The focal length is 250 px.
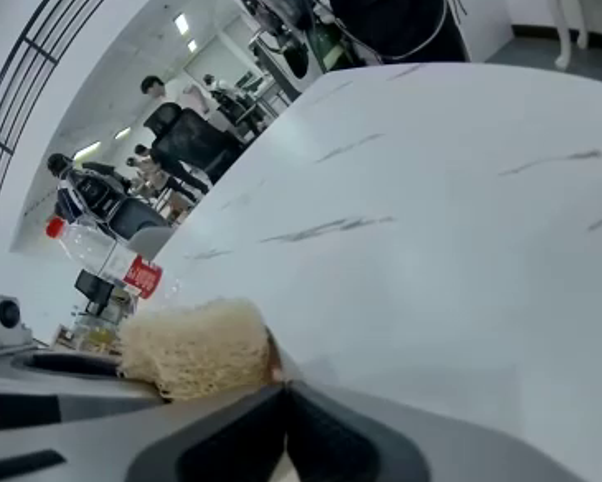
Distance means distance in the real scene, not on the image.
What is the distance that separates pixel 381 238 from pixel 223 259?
229 millimetres

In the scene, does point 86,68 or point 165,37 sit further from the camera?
point 165,37

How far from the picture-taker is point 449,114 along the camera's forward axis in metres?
0.209

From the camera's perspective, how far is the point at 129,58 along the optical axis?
2.893 m

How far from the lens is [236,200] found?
424mm

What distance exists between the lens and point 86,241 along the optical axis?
0.297 m

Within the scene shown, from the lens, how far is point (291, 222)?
0.279m

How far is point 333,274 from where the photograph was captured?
0.647 ft

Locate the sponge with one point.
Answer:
[192, 347]

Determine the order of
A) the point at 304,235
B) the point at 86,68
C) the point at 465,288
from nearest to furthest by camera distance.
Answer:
1. the point at 465,288
2. the point at 304,235
3. the point at 86,68

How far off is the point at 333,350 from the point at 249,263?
15.9 cm

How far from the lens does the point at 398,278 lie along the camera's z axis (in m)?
0.160

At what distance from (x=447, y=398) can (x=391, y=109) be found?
0.296m

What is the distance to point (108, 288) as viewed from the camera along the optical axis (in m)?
2.943

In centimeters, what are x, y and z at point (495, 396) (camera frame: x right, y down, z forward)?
(9.3, 7.2, 8.8)

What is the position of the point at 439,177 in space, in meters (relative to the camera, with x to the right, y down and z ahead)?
(0.109, -0.051, 0.181)

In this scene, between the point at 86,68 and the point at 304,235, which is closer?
the point at 304,235

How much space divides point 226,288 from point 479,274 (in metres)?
0.256
